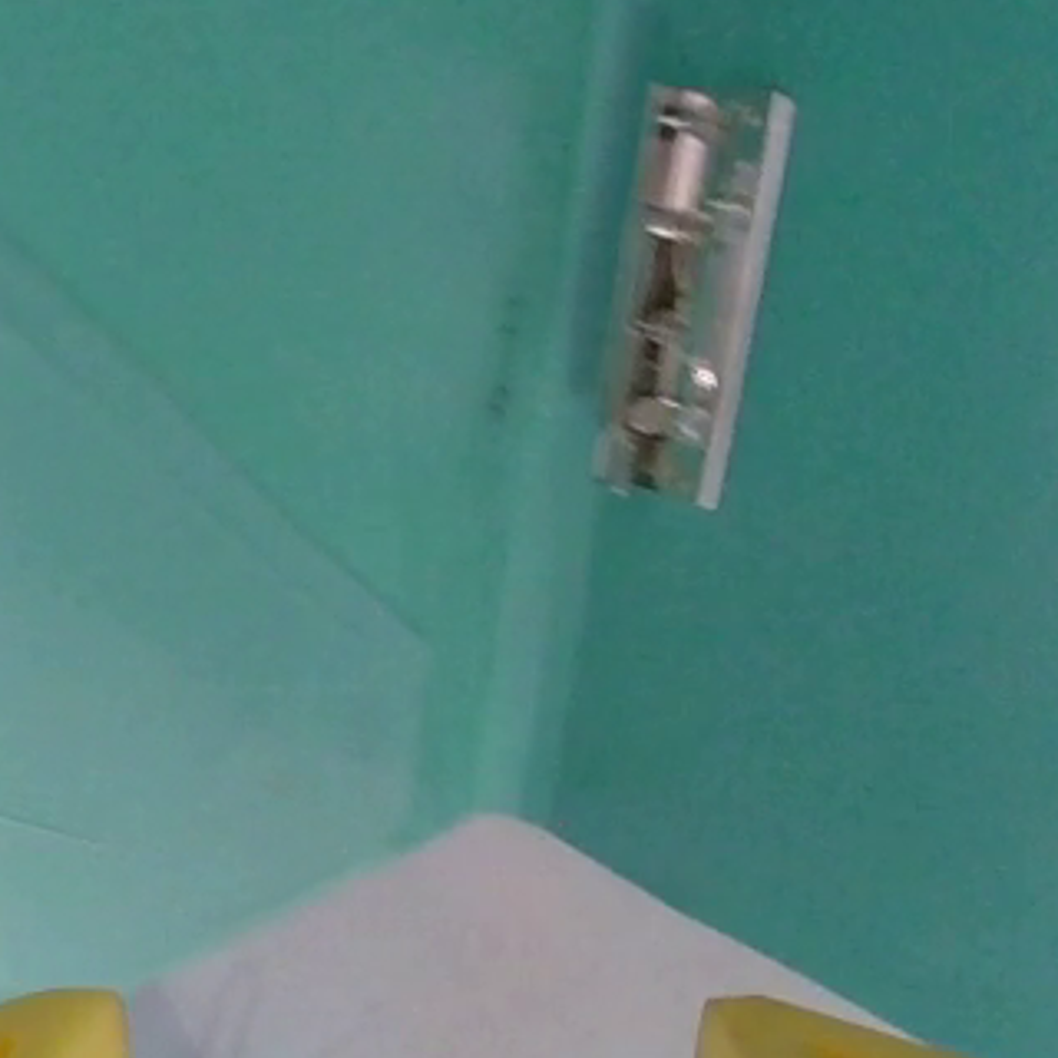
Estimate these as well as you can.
longest dimension the metal clip
I need it in mm. Roughly is fine.
93 mm
Which has the lower depth value, the white sheet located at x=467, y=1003 or the metal clip?
the metal clip
